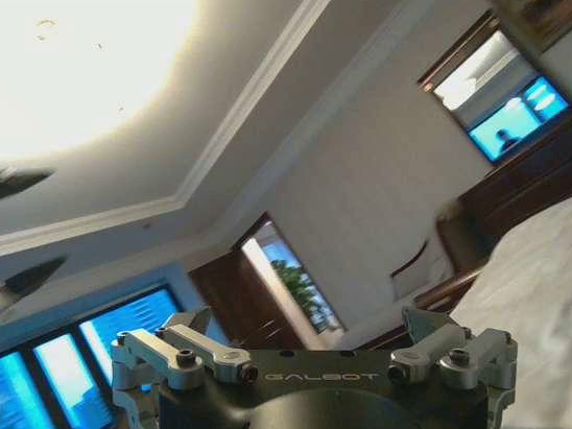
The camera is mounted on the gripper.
Operator: Where along the depth axis is the surface at <109, 190>, counting from the camera?
A) 3.4m
B) 2.2m
Robot: A
Operator: Depth comparison between the surface at <530, 342> and the surface at <145, 266>: which is farther?
A) the surface at <145, 266>
B) the surface at <530, 342>
Robot: A
Operator: What's the depth of the surface at <121, 36> in this frame?
A) 0.5m
B) 4.5m
C) 1.1m
D) 2.2m
Robot: D
